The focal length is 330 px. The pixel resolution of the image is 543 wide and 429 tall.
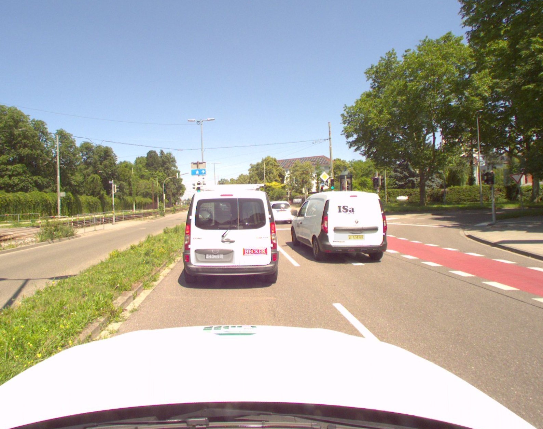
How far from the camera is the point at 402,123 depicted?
126ft

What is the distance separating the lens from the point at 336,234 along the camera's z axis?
27.2 feet

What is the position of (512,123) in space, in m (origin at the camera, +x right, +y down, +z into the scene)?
(27.44, -10.60, 42.71)

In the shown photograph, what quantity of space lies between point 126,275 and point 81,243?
8.78m

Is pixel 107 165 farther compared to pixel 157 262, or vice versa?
pixel 107 165

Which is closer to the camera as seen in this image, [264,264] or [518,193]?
[264,264]

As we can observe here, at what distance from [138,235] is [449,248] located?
41.8 feet

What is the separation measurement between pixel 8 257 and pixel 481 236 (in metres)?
16.7

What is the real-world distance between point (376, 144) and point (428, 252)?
126ft

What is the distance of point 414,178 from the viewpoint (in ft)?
191

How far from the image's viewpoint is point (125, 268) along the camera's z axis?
21.0 ft

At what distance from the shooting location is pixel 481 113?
41796mm

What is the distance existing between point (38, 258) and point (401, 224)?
1840 centimetres

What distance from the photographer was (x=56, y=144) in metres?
38.4

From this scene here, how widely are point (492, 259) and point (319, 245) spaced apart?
4230 mm

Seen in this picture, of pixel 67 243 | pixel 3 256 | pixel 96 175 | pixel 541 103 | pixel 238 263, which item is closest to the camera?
pixel 238 263

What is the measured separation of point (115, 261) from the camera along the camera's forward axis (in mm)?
7365

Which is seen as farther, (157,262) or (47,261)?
(47,261)

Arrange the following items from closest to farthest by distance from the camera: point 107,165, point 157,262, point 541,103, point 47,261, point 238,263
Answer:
point 238,263
point 157,262
point 47,261
point 541,103
point 107,165

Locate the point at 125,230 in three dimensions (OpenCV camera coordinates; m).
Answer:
(-9.37, 1.01, 19.94)

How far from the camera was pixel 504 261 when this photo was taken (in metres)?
8.75

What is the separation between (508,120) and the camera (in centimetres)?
4157

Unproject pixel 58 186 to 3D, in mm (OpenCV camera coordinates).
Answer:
(-27193, -3486, 38567)
